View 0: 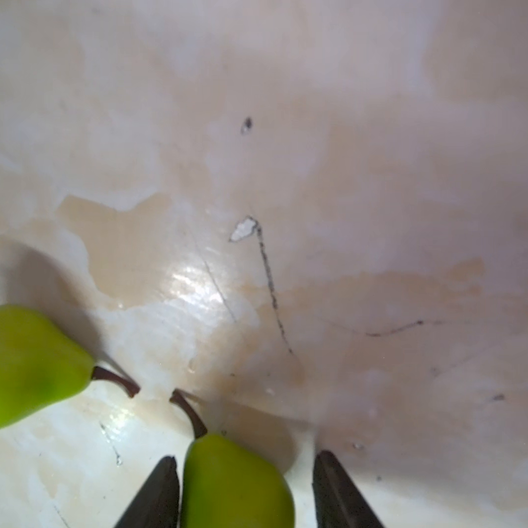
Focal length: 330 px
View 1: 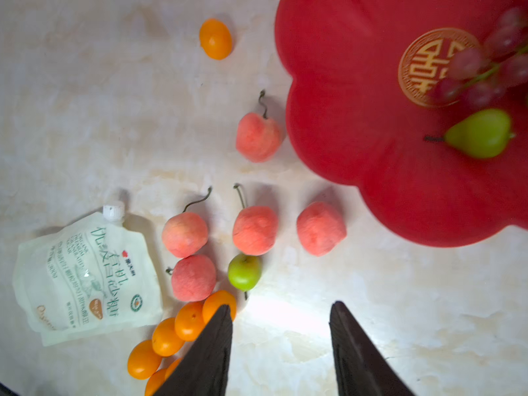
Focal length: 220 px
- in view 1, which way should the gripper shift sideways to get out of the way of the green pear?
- left
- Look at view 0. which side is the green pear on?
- left
